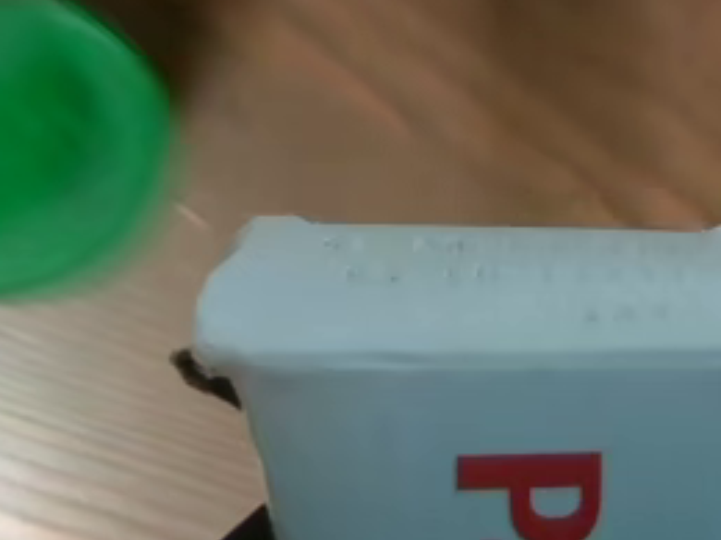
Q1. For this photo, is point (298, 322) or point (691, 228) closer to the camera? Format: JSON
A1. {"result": "point (298, 322)"}

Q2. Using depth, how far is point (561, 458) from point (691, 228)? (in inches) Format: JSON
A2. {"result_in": 11.1}

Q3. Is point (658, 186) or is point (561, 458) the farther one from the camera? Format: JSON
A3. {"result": "point (658, 186)"}

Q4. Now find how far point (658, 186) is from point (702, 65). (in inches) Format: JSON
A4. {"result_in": 1.9}

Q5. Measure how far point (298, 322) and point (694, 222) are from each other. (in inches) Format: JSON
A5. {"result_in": 11.3}

